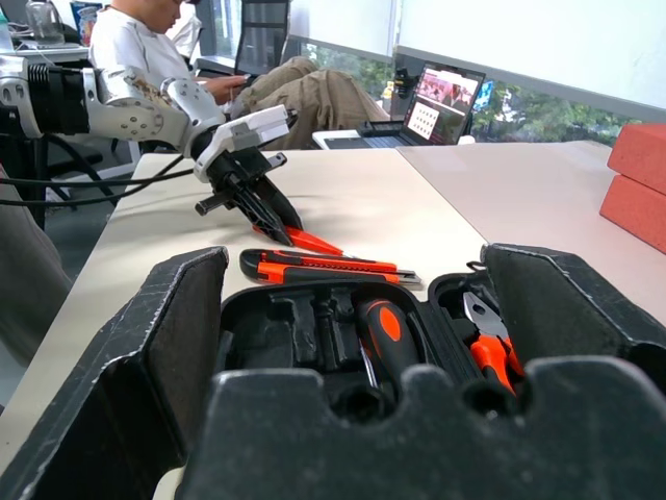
Let me know the depth of the laptop seen at (437, 99). (Unit: inches) A rough figure will do. Reply in plain English. Answer: In this image, the depth of the laptop seen at (437, 99) is roughly 39 inches.
Check: the seated person seen at (144, 44) nearer than 100 inches to camera? Answer: Yep
What's the range from the camera to the spot at pixel (299, 321)? (Unit: inches) A rough figure will do. Reply in plain English. Answer: Measured from the camera, the spot at pixel (299, 321) is 11 inches away.
Tell me which of the spot at pixel (47, 428) and the spot at pixel (407, 261) sits nearer to the lens. Reply in plain English. Answer: In this photo, of the spot at pixel (47, 428) and the spot at pixel (407, 261), the one closer to the camera is the spot at pixel (47, 428).
Identify the one closer to the camera: the spot at pixel (530, 479) or the spot at pixel (122, 135). Reply in plain English. Answer: Of the spot at pixel (122, 135) and the spot at pixel (530, 479), the one nearer the lens is the spot at pixel (530, 479).
